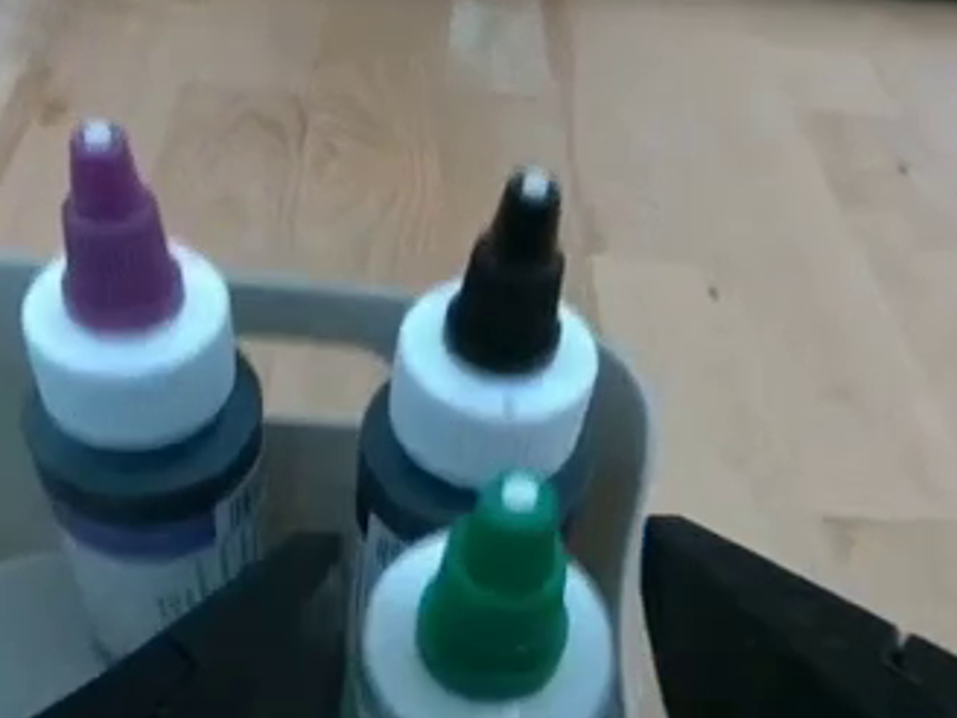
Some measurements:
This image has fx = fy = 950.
> If a reach ended at the purple-tipped bottle near [135, 357] instead of the black-tipped bottle near [488, 386], which way must the arm go to fix it, left or right?
right
> If the green-tipped bottle near [482, 664] were moved slightly rightward in the frame, would it get farther from the purple-tipped bottle near [135, 357] in the image?
yes
